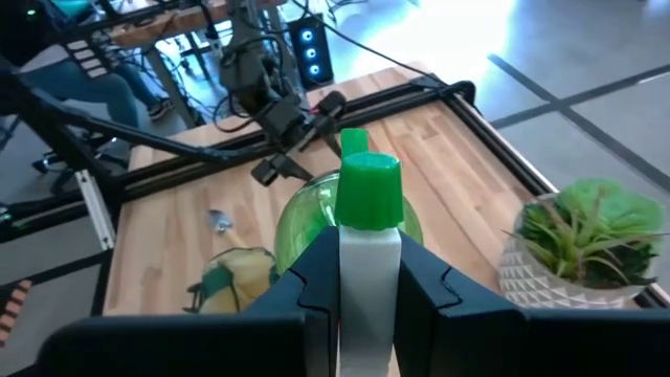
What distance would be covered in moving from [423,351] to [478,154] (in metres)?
0.625

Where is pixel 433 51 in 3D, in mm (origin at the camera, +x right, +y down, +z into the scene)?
(725, -962, 2445)

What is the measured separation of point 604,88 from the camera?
1.900 m

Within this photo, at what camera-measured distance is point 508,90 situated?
6.649 feet

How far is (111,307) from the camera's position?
544 millimetres

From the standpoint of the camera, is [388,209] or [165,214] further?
[165,214]

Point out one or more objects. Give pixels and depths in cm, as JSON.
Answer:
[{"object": "green cap", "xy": [369, 191], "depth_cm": 8.1}]

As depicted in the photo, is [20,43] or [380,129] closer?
[380,129]

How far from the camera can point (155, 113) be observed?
230.3 centimetres

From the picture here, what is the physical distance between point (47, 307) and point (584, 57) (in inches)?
128.39

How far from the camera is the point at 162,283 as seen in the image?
0.558 metres

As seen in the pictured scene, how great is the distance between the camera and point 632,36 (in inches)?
85.66

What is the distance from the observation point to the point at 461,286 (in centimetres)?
6.7

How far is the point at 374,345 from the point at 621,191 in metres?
0.408

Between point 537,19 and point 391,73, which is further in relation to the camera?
point 537,19

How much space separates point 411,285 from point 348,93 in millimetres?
775

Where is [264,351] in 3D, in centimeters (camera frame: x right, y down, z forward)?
(-0.7, 1.7, 3.5)

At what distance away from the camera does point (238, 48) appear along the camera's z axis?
1.516 feet
